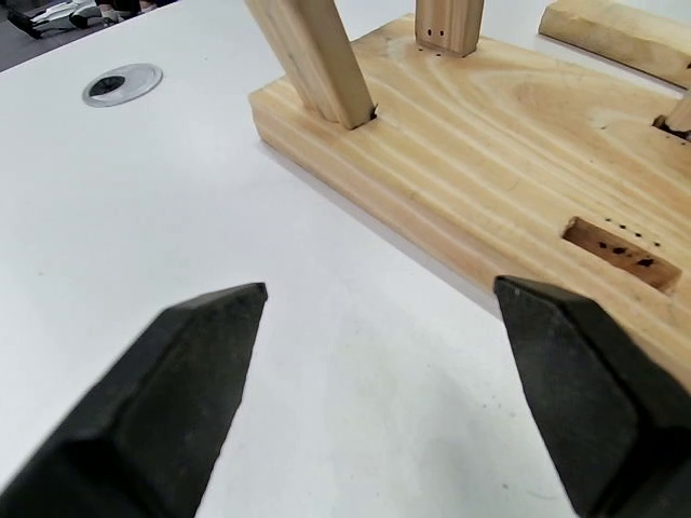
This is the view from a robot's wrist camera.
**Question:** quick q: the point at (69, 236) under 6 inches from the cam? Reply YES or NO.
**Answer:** NO.

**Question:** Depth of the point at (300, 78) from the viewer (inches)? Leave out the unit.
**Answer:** 6.7

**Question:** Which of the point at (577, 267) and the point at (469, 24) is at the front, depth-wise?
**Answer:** point at (577, 267)

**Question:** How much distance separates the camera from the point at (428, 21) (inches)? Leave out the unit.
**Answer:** 8.3

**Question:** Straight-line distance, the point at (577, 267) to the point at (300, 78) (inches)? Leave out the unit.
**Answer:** 6.2

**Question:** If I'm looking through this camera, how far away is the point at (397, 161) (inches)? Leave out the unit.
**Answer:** 6.4

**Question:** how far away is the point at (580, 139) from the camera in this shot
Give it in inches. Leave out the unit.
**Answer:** 6.6

